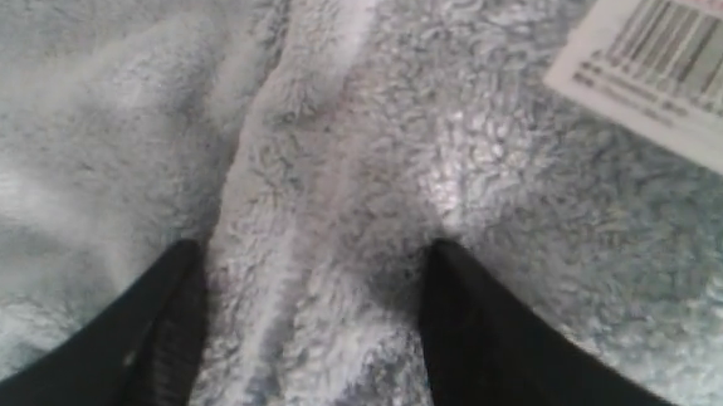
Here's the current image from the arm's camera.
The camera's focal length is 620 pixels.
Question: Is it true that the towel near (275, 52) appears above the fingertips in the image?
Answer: yes

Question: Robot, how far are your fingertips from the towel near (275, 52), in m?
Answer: 0.049

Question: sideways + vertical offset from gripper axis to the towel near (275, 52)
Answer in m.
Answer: left: 0.009 and up: 0.040

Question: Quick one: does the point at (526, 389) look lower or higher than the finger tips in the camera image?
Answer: lower

